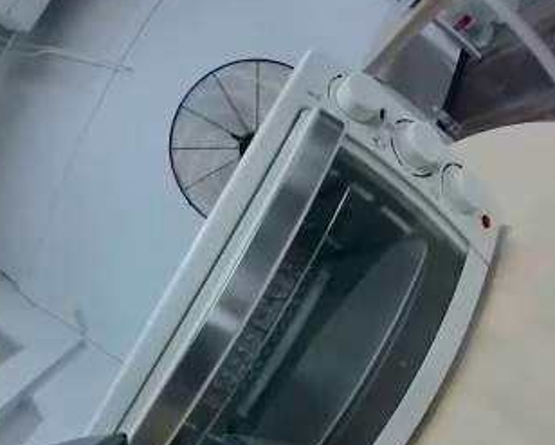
How do the door at pixel <323, 321> and pixel <154, 260> compare, which is closer to the camera?
door at pixel <323, 321>

For pixel <63, 181> and pixel <31, 361>, whose distance to the camera is larger?
pixel <63, 181>

Nearer to camera: pixel <359, 213>, or pixel <103, 263>?
pixel <359, 213>

camera to pixel <78, 127> distance pls
Use meters. Number only.
1.52

How far off is pixel <8, 173> from whoever took this picture? Use meters. Number only.
1.37

